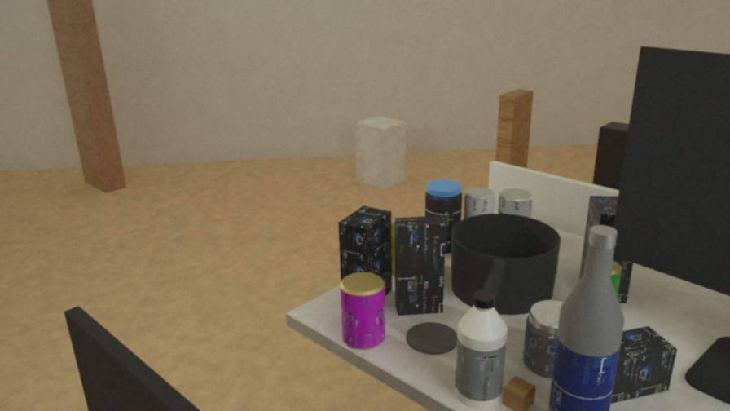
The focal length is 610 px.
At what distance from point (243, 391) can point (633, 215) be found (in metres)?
1.574

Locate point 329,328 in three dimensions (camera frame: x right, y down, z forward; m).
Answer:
(-0.062, 0.216, 1.068)

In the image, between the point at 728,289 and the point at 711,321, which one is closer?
the point at 728,289

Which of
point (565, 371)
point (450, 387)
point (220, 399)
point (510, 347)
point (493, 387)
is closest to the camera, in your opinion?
point (565, 371)

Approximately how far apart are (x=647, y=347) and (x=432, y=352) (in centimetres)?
32.1

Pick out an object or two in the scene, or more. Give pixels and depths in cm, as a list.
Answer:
- box [367, 244]: 106.0 cm
- cube [518, 395]: 85.0 cm
- bottle [481, 354]: 83.4 cm
- can [362, 310]: 97.3 cm

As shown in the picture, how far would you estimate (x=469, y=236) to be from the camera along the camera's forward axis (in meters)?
1.230

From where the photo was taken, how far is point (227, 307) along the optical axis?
8.683 feet

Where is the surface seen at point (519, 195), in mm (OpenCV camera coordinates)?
(340, -22, 1334)

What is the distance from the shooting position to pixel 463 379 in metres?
0.866

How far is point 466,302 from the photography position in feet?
3.703

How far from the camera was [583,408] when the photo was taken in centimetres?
76.7

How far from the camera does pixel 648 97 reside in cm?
91.3

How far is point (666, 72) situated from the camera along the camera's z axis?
2.898 feet

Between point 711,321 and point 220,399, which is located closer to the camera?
point 711,321

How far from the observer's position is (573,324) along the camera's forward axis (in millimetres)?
736

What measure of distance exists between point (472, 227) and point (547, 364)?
0.373m

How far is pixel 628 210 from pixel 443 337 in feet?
1.207
